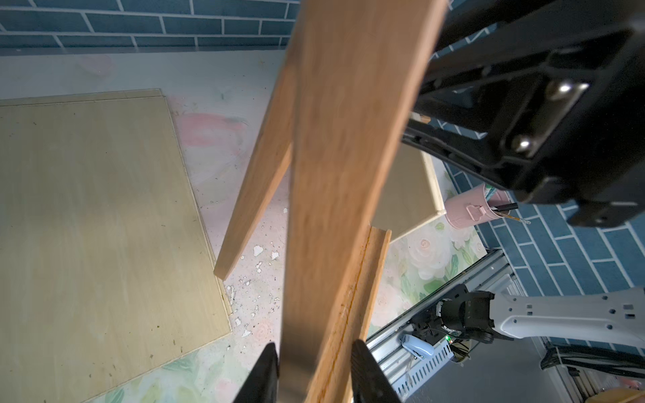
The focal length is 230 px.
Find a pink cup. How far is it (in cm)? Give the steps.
Position in the image: (467, 212)
Edge pixels: (472, 189), (481, 222)
Size in the image = sqrt((481 - 472)^2 + (222 - 189)^2) = 34 px
Real size ≈ 8.6 cm
Distance from the camera = focal length * real size / size in the image = 230 * 8.6 / 34 = 58.2 cm
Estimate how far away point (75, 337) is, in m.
0.33
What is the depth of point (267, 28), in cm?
57.8
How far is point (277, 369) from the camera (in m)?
0.08
